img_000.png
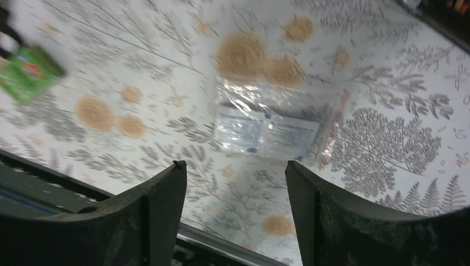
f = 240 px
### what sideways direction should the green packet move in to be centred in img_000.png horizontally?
Right

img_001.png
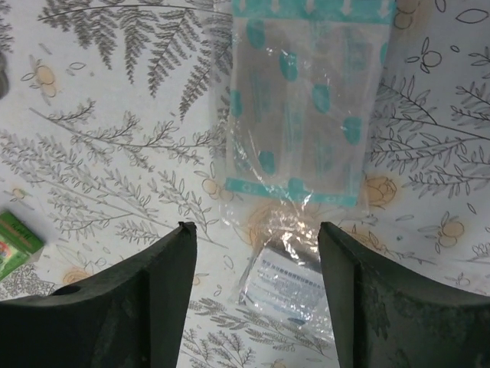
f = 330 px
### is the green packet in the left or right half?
Left

